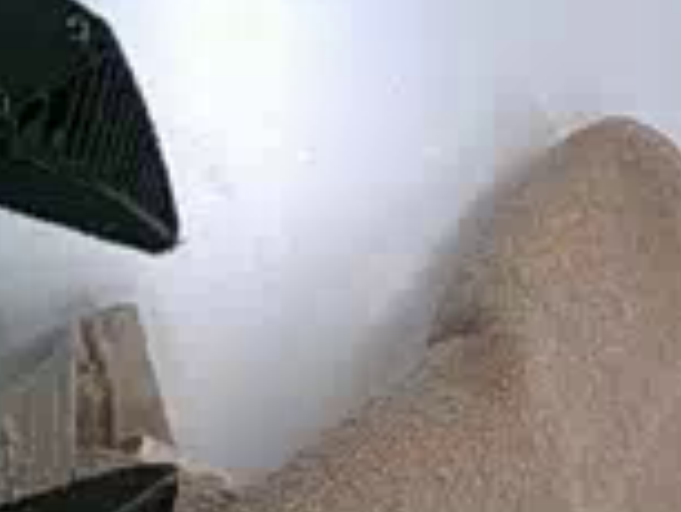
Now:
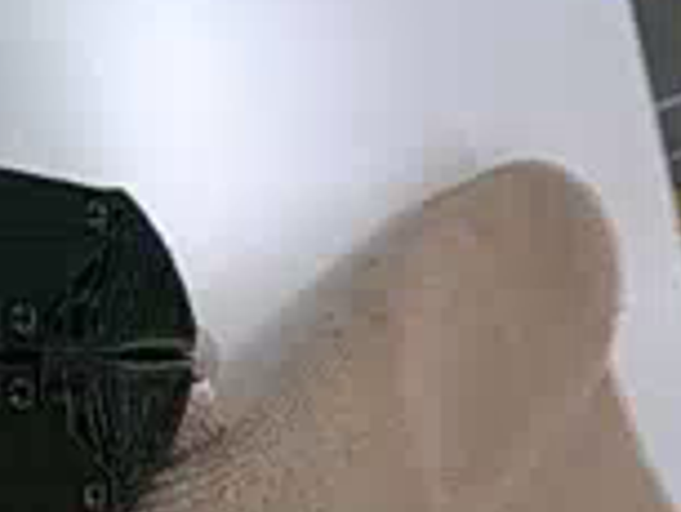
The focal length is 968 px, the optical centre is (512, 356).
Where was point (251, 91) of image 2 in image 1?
[343, 48]
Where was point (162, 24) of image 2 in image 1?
out of view
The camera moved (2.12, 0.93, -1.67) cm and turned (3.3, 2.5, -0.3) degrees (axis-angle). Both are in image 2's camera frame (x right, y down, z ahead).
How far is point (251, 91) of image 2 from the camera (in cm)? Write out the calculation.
In image 1: (343, 48)
Lens distortion: small
With the camera's turn undone = (343, 48) rotated by (-3.3, -2.5, 0.3) degrees = (304, 105)
Shift in x = 304 - 251 = 53 px
Pixels from centre = 304 - 512 = -208 px
Depth = (focal length · move right - pixels from centre · move ahead) / shift = (968 · 2.12 - (-208) · (-1.67)) / 53 = (2052.16 - 347.36) / 53 = 1704.8 / 53 = 32.2 cm
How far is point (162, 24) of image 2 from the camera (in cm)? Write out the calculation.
In image 1: out of view, so can't triangulate
Estimated depth ≈ 30.0 cm
